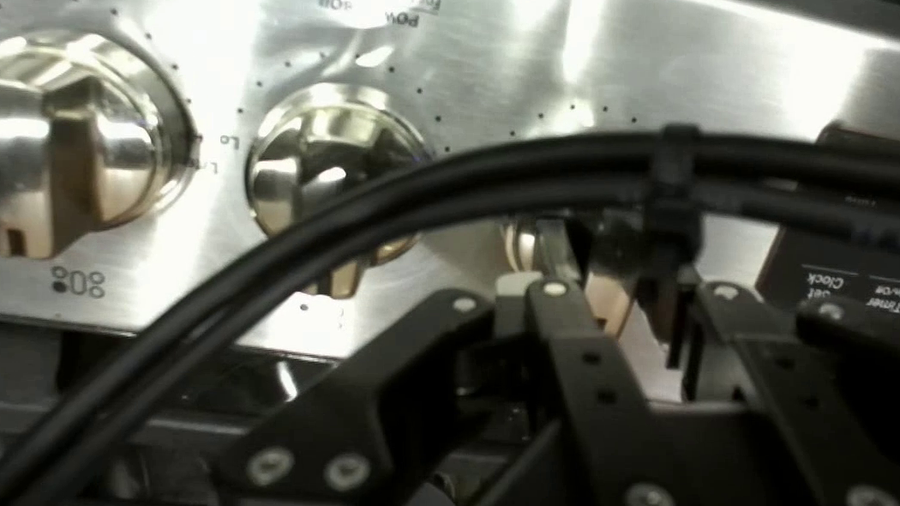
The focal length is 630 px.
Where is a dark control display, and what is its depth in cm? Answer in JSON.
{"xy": [847, 278], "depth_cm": 20.9}
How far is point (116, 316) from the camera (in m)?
0.193
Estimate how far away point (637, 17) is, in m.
0.169
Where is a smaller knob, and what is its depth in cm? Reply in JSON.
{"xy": [333, 159], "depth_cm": 15.0}
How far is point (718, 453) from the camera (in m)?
0.089
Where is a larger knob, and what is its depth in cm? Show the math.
Pixel: (74, 141)
Edge pixels: (27, 32), (108, 229)
Size in the image = sqrt((108 - 27)^2 + (229 - 32)^2) = 213 px
Actual size: about 5.0 cm
Distance = focal length * actual size / size in the image = 630 * 5.0 / 213 = 14.8 cm
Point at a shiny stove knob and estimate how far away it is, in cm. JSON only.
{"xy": [607, 298], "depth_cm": 16.7}
